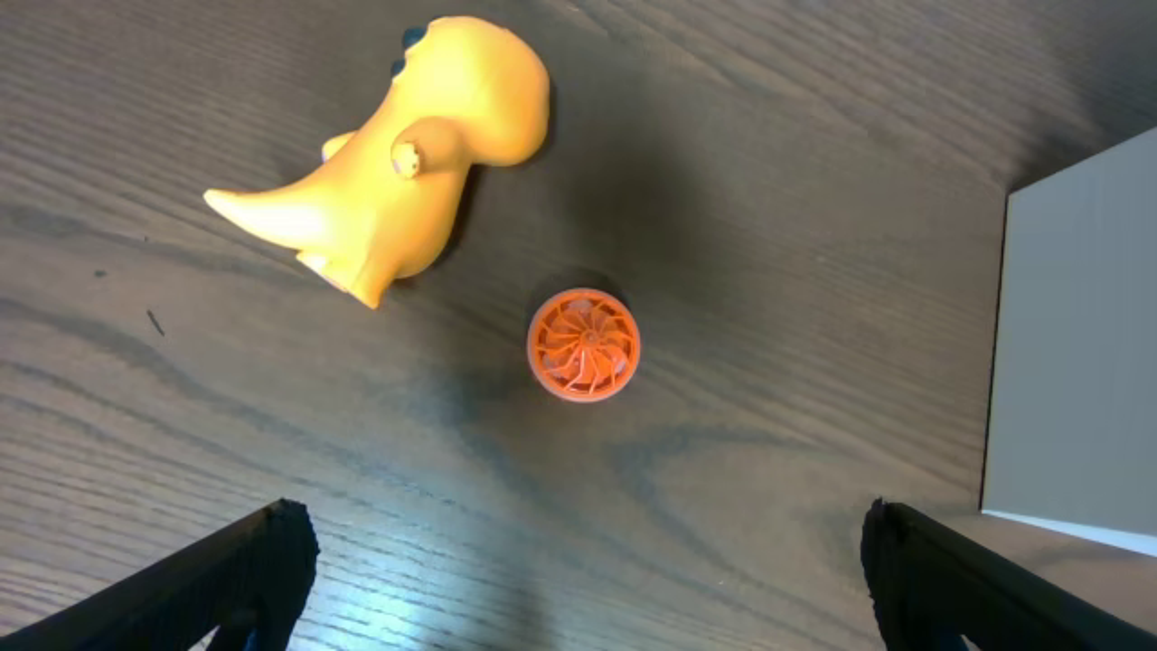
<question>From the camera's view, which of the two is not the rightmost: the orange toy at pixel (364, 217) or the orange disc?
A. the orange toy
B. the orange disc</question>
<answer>A.</answer>
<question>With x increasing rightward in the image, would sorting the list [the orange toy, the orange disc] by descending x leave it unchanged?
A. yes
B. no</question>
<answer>B.</answer>
